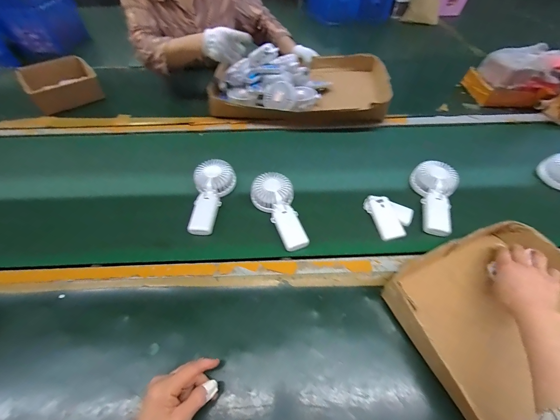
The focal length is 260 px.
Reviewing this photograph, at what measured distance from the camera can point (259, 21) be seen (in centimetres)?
98.9

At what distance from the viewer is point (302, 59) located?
0.92 metres

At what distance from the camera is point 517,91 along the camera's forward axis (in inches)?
30.20

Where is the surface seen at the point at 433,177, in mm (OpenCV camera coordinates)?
(332, -71, 560)

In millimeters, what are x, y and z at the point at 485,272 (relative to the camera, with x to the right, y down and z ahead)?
(358, 108, 451)

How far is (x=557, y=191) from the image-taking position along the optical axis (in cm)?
60.3

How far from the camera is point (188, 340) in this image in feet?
1.32

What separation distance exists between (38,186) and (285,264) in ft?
3.06

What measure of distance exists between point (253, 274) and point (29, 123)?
0.81m

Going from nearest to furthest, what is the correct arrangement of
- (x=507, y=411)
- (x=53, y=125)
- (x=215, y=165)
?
(x=507, y=411) → (x=215, y=165) → (x=53, y=125)

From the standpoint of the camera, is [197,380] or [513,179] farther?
[513,179]

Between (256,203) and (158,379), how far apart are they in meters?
0.33

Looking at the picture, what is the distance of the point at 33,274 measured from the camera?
18.31 inches

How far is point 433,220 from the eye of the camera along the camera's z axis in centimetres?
51.4

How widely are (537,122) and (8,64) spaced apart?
7.221ft

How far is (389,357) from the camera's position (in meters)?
0.38

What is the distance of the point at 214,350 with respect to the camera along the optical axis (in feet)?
1.28

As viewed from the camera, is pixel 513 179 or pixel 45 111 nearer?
pixel 513 179

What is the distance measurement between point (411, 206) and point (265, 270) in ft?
1.10

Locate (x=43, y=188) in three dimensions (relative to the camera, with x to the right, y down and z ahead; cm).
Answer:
(-80.7, -7.4, 88.3)

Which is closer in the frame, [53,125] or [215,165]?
[215,165]

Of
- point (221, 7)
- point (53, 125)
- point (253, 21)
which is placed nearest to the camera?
point (53, 125)

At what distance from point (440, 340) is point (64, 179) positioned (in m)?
1.15
